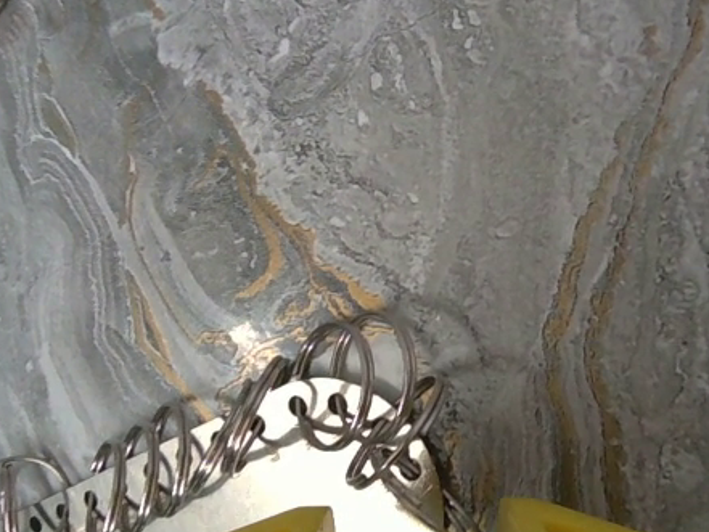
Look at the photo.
Pixel column 459, row 465 lies at roughly 11 centimetres from the camera.
Looking at pixel column 280, row 307 and pixel column 692, row 274, the camera sits closer to pixel column 692, row 274.
Of pixel column 632, row 182 and pixel column 312, row 286, the one farther from the camera is pixel column 312, row 286.
From the viewpoint of this photo, pixel column 656, row 503 is 9 centimetres away.
Seen from the camera, pixel column 232, row 81 lies at a depth of 13 centimetres.
A string stretched from pixel column 692, row 274 to pixel column 312, row 286 would measure 7 centimetres.
Pixel column 632, row 182 and pixel column 459, row 465 are 5 centimetres apart.
